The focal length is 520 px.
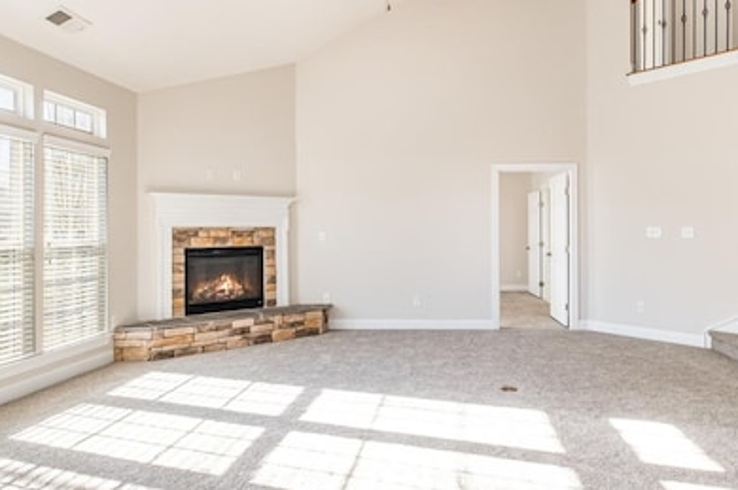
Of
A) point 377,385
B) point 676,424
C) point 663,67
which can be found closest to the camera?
point 676,424

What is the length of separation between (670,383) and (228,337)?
14.4ft

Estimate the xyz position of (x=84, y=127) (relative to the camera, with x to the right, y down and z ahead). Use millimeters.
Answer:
(-2623, -1113, 5344)

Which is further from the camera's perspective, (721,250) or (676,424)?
(721,250)

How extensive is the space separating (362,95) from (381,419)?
14.6 ft

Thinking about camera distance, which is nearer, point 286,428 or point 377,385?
point 286,428

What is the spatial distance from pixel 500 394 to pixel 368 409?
3.35 ft

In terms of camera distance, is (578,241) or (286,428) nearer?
(286,428)

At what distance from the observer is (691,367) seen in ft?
14.2

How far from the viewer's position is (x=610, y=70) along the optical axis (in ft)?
19.2

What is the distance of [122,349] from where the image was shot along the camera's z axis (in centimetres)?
553

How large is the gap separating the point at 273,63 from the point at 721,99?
5.13 meters

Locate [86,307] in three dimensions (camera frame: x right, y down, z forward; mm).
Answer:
(-2551, 570, 5269)

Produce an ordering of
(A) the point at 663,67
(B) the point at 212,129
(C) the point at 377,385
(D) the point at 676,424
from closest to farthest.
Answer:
(D) the point at 676,424 < (C) the point at 377,385 < (A) the point at 663,67 < (B) the point at 212,129

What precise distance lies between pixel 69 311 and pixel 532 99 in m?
5.40

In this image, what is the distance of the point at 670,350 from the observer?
4963mm

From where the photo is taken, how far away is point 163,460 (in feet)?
10.0

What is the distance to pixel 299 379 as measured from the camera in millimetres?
4553

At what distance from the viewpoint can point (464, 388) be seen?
4074 mm

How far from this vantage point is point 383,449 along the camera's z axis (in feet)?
9.86

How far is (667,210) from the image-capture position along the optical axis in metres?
5.34

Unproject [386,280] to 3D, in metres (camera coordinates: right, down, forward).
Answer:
(0.27, 0.45, 6.67)

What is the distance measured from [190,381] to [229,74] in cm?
358
